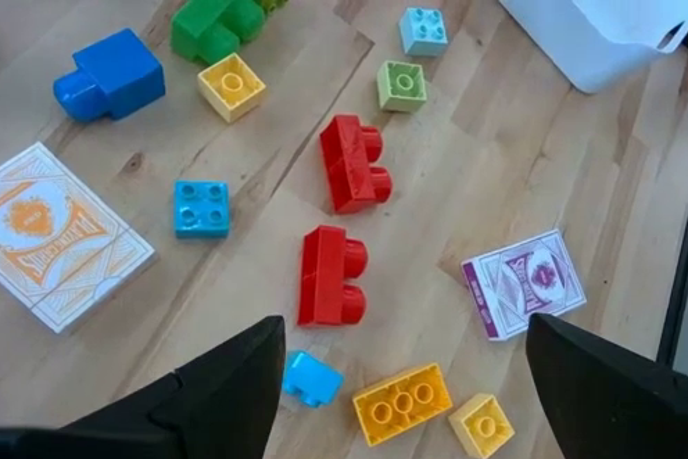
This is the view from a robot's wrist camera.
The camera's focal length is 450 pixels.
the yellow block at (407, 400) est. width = 3 centimetres
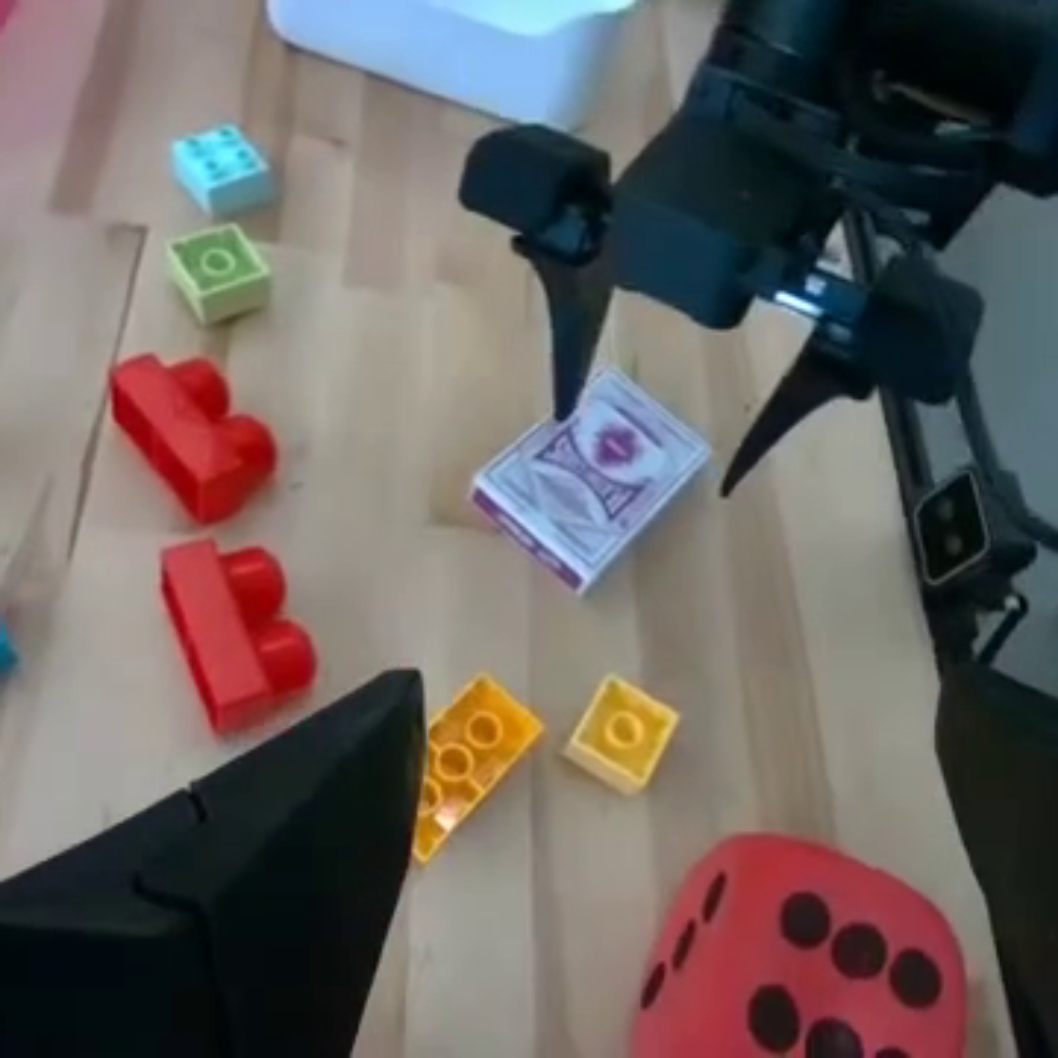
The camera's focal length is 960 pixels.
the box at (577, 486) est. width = 6 centimetres
